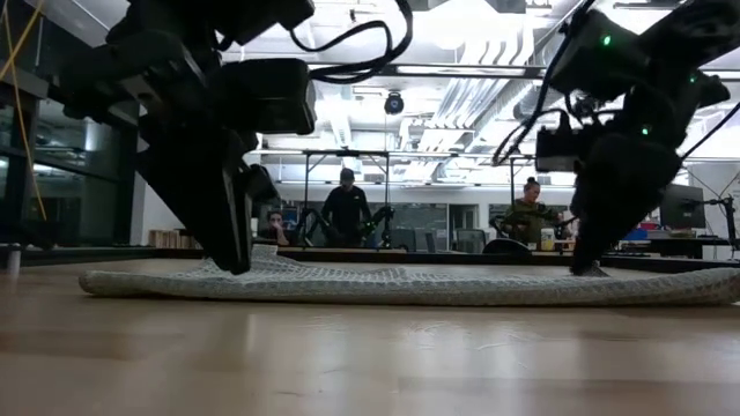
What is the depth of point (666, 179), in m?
0.268
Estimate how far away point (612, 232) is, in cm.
33.1
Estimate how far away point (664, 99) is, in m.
0.332
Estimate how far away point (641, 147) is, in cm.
27.1
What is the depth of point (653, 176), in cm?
32.3
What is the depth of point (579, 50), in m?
0.332
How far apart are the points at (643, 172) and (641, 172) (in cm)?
0.2
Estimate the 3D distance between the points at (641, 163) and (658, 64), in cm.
14.5
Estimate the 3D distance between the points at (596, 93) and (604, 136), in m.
0.097
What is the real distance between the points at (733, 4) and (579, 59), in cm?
14.3
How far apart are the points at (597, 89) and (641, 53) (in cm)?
4.2
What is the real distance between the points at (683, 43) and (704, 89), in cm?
4.6
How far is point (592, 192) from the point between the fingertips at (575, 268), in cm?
7.2
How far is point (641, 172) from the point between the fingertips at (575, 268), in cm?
10.0
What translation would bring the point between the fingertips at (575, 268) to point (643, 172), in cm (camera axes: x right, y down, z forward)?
4.6, -8.7, -2.3
